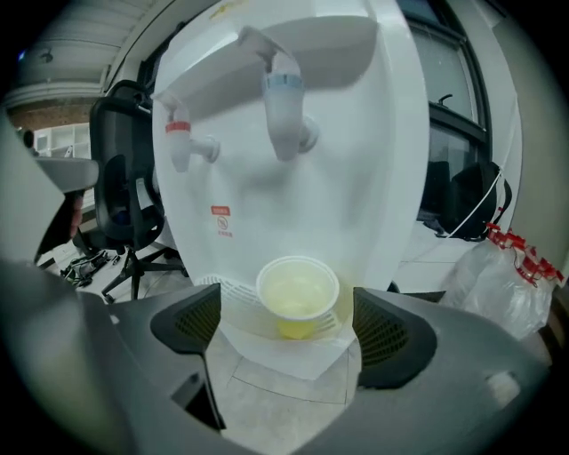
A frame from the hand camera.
the spot at pixel (181, 187) camera range	15.2 centimetres
the spot at pixel (175, 195) depth (from camera)	15.5 centimetres
the spot at pixel (172, 272) or the spot at pixel (357, 314) farther away	the spot at pixel (172, 272)
distance from camera to the spot at pixel (160, 254)	81.8 centimetres
the spot at pixel (175, 198) depth	15.7 centimetres
depth at the spot at pixel (180, 287)	67.5 centimetres
